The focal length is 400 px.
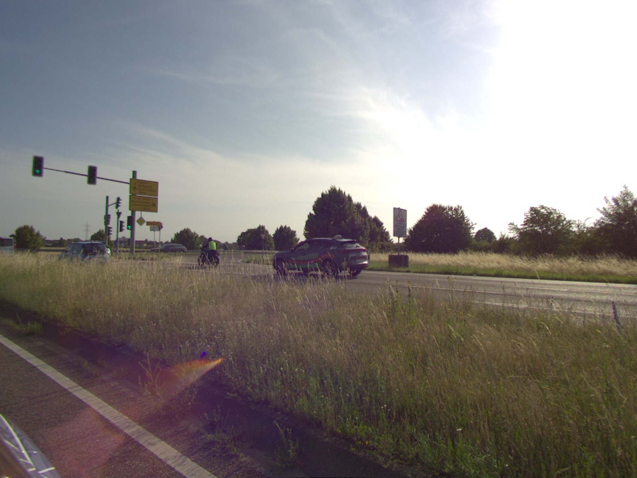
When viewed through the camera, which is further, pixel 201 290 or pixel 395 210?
pixel 395 210

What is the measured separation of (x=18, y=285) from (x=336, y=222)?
31.8 metres

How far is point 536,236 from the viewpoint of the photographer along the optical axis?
110ft

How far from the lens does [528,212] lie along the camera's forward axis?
35719 millimetres

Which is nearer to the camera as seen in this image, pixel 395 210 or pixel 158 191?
pixel 395 210

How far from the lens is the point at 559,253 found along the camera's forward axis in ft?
108

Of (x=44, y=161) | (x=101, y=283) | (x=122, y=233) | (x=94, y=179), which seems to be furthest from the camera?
(x=122, y=233)

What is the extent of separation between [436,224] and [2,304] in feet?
190

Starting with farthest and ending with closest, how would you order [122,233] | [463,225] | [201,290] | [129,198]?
[463,225] → [122,233] → [129,198] → [201,290]

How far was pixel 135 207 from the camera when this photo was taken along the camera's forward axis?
113 feet

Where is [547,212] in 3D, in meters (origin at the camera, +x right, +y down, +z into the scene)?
(20.27, -2.23, 34.58)

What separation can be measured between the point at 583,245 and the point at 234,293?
34720 millimetres

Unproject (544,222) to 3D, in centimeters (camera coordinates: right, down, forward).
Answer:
(1993, -137, 3451)

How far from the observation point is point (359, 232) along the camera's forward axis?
40192 mm

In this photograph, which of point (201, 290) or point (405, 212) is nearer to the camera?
point (201, 290)

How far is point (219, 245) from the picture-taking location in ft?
73.4

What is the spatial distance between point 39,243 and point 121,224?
40.1 metres

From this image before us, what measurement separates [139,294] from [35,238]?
76449 millimetres

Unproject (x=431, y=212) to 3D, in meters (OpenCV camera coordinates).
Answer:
(17.90, -4.11, 62.06)

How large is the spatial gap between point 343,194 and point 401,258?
889 inches

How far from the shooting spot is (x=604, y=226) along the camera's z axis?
3644 cm

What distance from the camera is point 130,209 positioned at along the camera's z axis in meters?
34.3

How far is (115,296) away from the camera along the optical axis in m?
8.67
